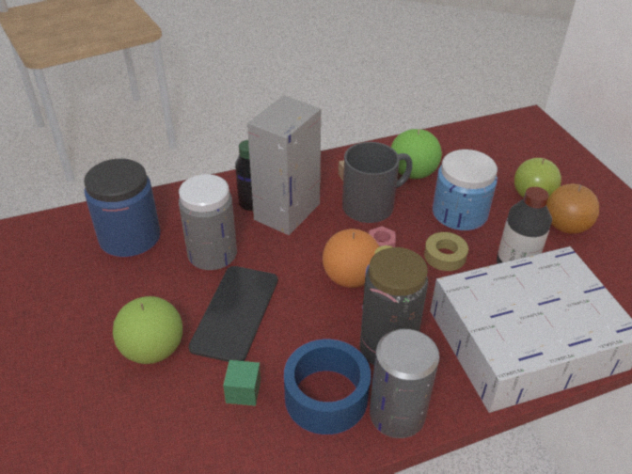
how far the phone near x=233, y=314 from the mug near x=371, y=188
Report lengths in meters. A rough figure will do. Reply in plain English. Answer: Straight-line distance, the phone near x=233, y=314 to the mug near x=371, y=188: 0.28 metres.
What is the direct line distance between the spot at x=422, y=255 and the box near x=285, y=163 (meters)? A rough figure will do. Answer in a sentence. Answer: The box near x=285, y=163 lies at a distance from the spot at x=422, y=255 of about 0.24 metres.
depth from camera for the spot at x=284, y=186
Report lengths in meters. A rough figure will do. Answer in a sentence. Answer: The camera sees the spot at x=284, y=186 at a depth of 0.95 metres.
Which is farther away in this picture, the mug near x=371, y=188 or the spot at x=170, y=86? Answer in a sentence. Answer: Depth comparison of the mug near x=371, y=188 and the spot at x=170, y=86: the farther is the spot at x=170, y=86.
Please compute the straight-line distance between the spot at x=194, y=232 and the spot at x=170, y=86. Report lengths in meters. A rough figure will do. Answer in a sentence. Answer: The segment joining the spot at x=194, y=232 and the spot at x=170, y=86 has a length of 2.08 metres.
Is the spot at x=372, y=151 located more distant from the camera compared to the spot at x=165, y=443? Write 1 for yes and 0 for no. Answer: 1
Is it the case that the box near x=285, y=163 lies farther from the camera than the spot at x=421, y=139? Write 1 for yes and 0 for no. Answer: 0
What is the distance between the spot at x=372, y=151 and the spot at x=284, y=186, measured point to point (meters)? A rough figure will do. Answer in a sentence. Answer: The actual distance between the spot at x=372, y=151 and the spot at x=284, y=186 is close to 0.17 metres.
